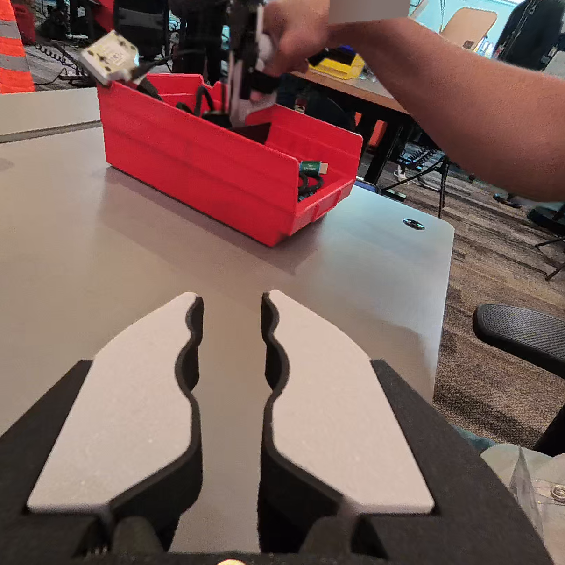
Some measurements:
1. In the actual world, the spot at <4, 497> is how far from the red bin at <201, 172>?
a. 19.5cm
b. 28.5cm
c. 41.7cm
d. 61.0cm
c
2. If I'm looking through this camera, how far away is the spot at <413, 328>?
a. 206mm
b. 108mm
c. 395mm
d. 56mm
c
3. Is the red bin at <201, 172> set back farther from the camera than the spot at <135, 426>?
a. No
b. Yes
b
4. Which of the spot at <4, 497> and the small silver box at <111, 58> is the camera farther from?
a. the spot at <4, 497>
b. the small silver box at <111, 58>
b
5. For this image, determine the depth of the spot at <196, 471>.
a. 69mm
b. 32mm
a
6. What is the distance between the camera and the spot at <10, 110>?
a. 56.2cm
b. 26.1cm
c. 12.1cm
a
